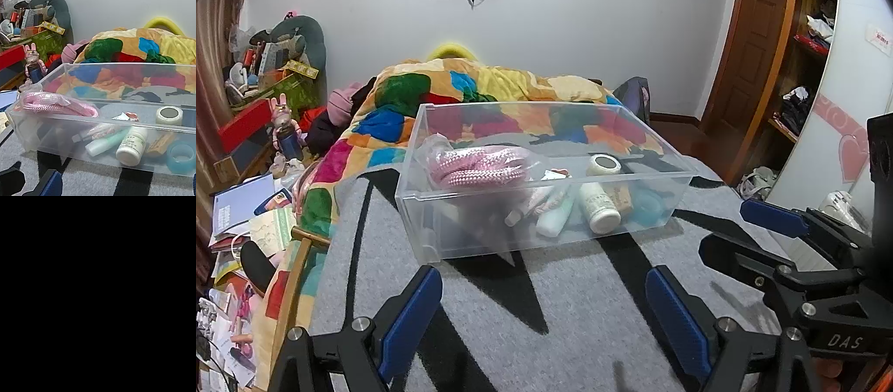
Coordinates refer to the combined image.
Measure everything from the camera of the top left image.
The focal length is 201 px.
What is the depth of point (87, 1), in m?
1.582
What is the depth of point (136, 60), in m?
0.766
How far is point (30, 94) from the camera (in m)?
0.223
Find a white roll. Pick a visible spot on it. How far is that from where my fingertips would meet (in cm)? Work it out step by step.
Where the fingertips would meet: pixel (127, 176), depth ≈ 12.9 cm
White roll: pixel (169, 116), depth ≈ 27.2 cm
Forward = object depth - fingertip depth = 27.2 - 12.9 = 14.3 cm
Right of the fingertips ≈ 6.0 cm
Down from the fingertips ≈ -4.5 cm
Distance = √(forward² + right² + down²) = √(14.3² + 6.0² + (-4.5)²) = 16.1 cm
